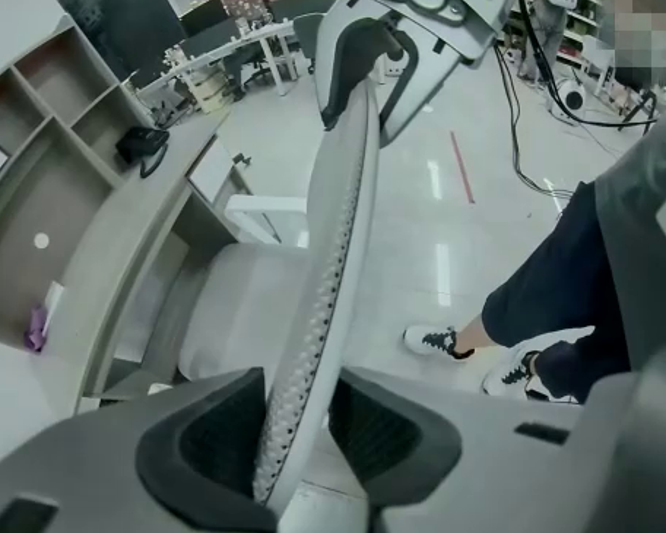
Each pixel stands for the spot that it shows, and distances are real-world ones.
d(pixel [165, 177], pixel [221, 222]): 10 inches.
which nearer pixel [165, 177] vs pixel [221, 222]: Pixel [165, 177].
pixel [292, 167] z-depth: 59 inches.
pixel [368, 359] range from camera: 34 inches.
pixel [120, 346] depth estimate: 24 inches.
